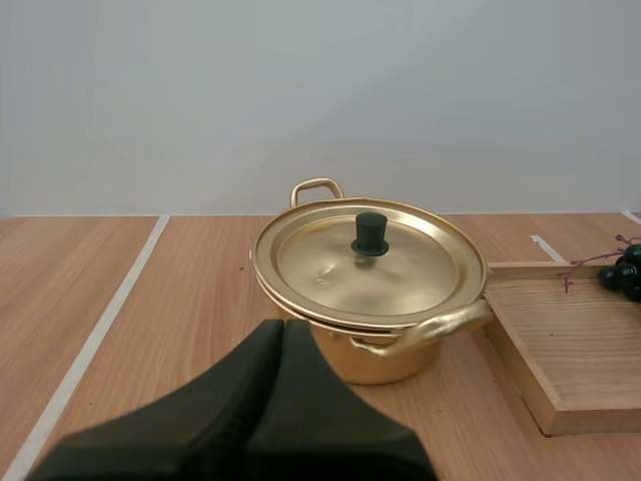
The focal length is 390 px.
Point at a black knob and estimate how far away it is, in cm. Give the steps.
Position in the image: (369, 232)
Edge pixels: (370, 212), (370, 257)
Apparent size = 257 - 212 = 45 px
True size ≈ 3.2 cm
Depth = focal length * true size / apparent size = 390 * 3.2 / 45 = 27.7 cm
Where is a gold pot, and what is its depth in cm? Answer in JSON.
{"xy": [365, 291], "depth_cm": 25.2}
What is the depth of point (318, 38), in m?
0.389
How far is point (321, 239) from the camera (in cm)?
30.3
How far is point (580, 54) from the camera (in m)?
0.414
